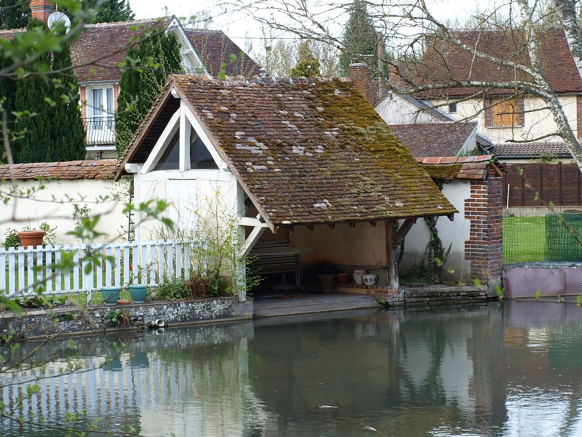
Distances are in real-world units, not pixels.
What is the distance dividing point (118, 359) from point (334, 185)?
18.2 ft

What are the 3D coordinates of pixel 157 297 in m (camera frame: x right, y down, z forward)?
(-2.34, 1.37, 14.52)

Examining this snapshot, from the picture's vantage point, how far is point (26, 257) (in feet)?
48.9

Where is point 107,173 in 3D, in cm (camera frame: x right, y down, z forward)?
(-410, -100, 1852)

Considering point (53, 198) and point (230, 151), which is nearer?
point (53, 198)

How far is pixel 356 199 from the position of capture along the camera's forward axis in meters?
15.1

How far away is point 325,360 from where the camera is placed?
11.3m

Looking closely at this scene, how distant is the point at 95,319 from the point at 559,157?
28.0 meters

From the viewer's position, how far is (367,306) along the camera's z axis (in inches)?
625

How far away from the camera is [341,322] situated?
47.0 ft

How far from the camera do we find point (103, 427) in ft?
26.8

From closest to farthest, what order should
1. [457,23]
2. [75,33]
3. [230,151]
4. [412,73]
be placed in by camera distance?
1. [75,33]
2. [230,151]
3. [412,73]
4. [457,23]

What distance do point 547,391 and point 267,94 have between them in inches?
371

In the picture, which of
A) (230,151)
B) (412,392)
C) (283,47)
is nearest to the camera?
(412,392)

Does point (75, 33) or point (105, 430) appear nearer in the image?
point (75, 33)

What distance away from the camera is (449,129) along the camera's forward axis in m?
34.6

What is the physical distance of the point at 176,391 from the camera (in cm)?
970

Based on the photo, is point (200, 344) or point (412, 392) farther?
point (200, 344)

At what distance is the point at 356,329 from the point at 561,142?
94.5 feet

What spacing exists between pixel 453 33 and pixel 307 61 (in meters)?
10.5

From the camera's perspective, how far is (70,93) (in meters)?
5.15

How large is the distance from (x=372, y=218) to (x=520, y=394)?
19.5 ft

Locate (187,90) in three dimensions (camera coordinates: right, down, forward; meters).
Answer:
(-1.91, -2.36, 15.25)
